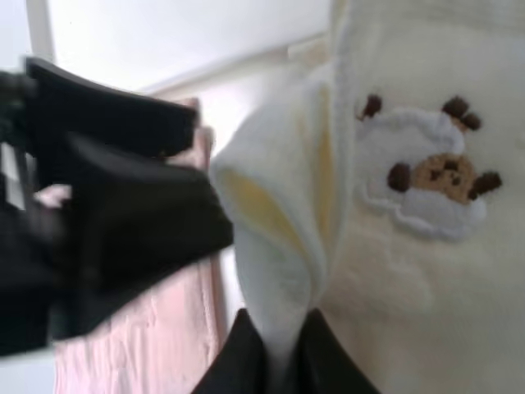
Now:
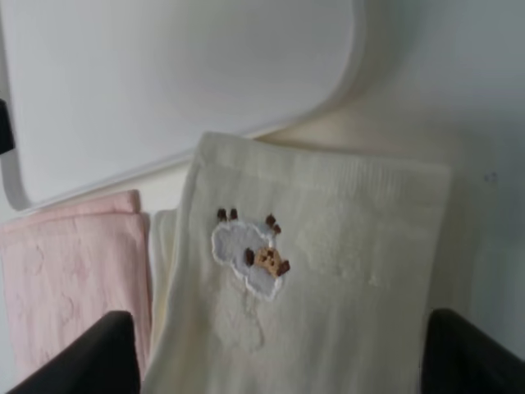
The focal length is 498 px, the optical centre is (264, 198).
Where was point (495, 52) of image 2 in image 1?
out of view
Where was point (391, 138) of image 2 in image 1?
out of view
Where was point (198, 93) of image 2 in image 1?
out of view
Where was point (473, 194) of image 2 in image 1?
out of view
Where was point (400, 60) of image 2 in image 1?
out of view
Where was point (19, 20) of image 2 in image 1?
out of view
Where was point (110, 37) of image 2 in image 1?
out of view
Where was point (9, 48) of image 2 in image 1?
out of view
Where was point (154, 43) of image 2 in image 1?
out of view
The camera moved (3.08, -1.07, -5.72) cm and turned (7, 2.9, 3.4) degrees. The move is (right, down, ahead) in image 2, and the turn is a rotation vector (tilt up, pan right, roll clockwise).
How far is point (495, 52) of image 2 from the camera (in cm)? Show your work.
Match in image 1: out of view, so can't triangulate
Depth by eye: about 17.1 cm
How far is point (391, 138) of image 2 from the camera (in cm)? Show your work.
Match in image 1: out of view, so can't triangulate
Depth by eye: about 20.0 cm
